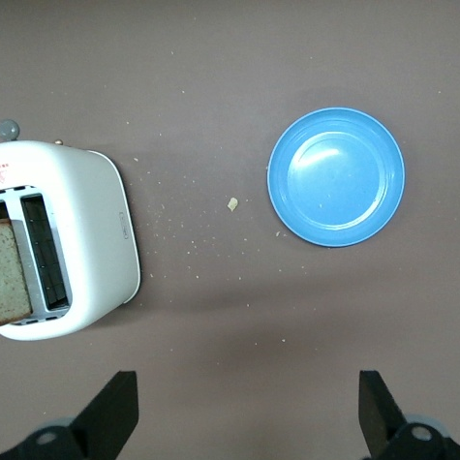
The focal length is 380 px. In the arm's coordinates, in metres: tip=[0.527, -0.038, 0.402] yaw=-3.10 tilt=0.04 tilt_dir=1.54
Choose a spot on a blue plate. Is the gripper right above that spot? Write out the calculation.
Blue plate: pixel (336, 175)
Where the gripper would land: (267, 243)
Error right in the picture ≈ 0.104 m
Error up in the picture ≈ 0.099 m
Picture right, in the arm's axes = (cos(yaw), sin(yaw)) = (cos(-3.10), sin(-3.10)) = (-0.999, -0.042)
Picture up, in the arm's axes = (-sin(yaw), cos(yaw)) = (0.042, -0.999)
Move = error right * picture right + error up * picture up = 0.104 * (-0.999, -0.042) + 0.099 * (0.042, -0.999) = (-0.100, -0.103) m
Target = tip + move = (0.527, -0.038) + (-0.100, -0.103) = (0.427, -0.141) m
Distance to move = sqrt((-0.100)^2 + (-0.103)^2) = 0.144 m
Lined up (within 0.02 m)? 0.144 >= 0.02, so no
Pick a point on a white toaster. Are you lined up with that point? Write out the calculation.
White toaster: pixel (92, 233)
Where the gripper would land: (267, 243)
Error right in the picture ≈ -0.199 m
Error up in the picture ≈ 0.034 m
Picture right, in the arm's axes = (cos(yaw), sin(yaw)) = (cos(-3.10), sin(-3.10)) = (-0.999, -0.042)
Picture up, in the arm's axes = (-sin(yaw), cos(yaw)) = (0.042, -0.999)
Move = error right * picture right + error up * picture up = -0.199 * (-0.999, -0.042) + 0.034 * (0.042, -0.999) = (0.200, -0.026) m
Target = tip + move = (0.527, -0.038) + (0.200, -0.026) = (0.727, -0.064) m
Distance to move = sqrt(0.200^2 + (-0.026)^2) = 0.202 m
Lined up (within 0.02 m)? 0.202 >= 0.02, so no
